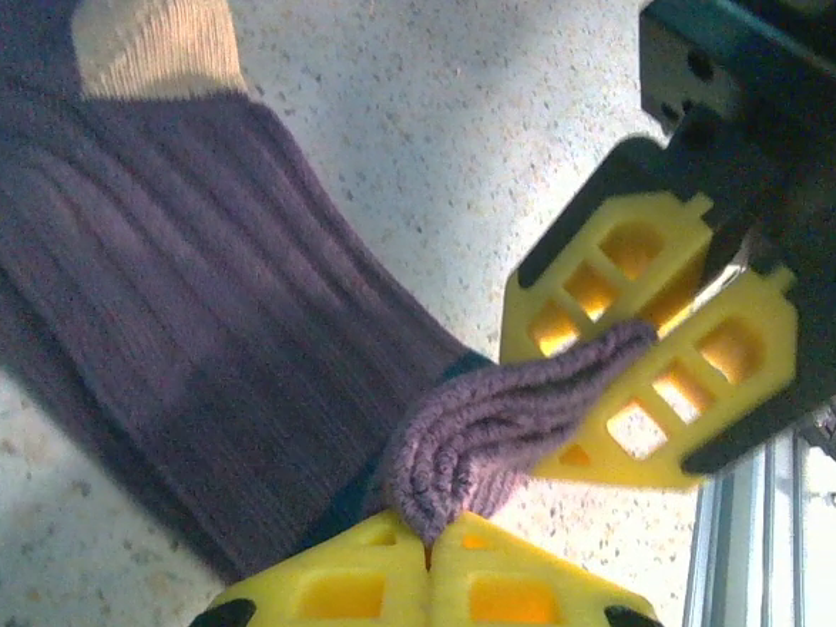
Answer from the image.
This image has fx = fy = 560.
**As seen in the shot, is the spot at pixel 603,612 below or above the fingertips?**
In the shot, the spot at pixel 603,612 is below the fingertips.

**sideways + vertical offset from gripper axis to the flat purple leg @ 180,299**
It's 0.059 m left and 0.022 m up.

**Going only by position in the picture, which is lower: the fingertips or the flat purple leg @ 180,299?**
The fingertips are lower in the picture.

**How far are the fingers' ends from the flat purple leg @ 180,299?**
About 0.082 m straight-line.

